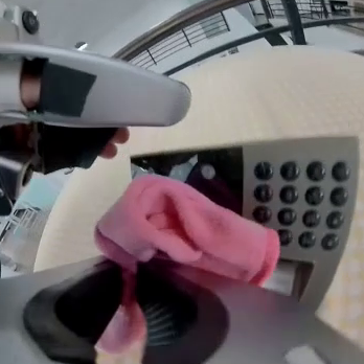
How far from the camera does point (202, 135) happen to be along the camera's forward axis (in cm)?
33.0

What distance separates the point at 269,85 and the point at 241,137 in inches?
7.40

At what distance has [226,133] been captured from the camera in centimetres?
29.8

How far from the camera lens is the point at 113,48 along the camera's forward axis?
5.022 metres

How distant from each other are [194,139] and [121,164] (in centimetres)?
21.5

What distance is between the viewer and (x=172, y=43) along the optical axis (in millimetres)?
5430

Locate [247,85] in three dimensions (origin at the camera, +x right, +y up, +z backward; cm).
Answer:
(17.6, 23.3, -36.9)

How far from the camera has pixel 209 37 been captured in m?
5.477

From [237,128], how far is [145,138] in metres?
0.261

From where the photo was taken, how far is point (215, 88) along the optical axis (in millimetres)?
440

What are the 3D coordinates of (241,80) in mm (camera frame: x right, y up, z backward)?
(176, 270, -401)

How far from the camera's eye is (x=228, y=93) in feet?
1.265

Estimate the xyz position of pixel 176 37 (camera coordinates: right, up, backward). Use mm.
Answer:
(179, 5922, -5234)

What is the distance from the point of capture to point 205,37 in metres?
5.355

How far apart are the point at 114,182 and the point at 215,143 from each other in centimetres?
26.0

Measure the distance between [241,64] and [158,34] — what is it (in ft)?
1.603

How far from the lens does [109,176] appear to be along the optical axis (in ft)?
1.358
